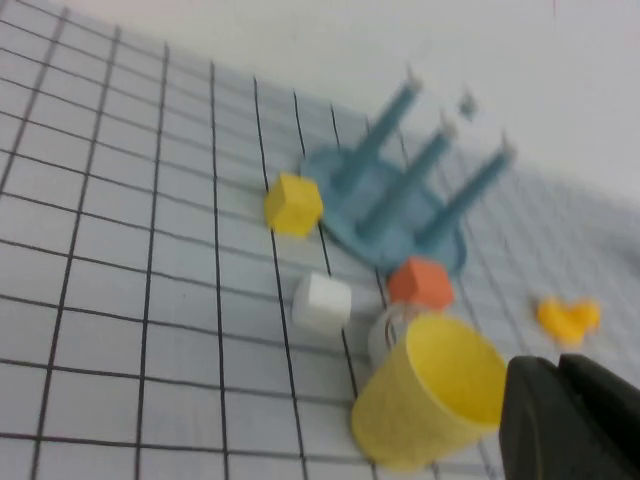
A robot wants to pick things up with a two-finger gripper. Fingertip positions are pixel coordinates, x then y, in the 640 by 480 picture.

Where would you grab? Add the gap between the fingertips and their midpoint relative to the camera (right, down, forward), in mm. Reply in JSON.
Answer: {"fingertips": [[266, 180], [320, 251]], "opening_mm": 84, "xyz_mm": [-25, -26, 509]}

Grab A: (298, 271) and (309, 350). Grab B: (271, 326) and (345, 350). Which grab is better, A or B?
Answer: A

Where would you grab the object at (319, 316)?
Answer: [[279, 299], [350, 325]]

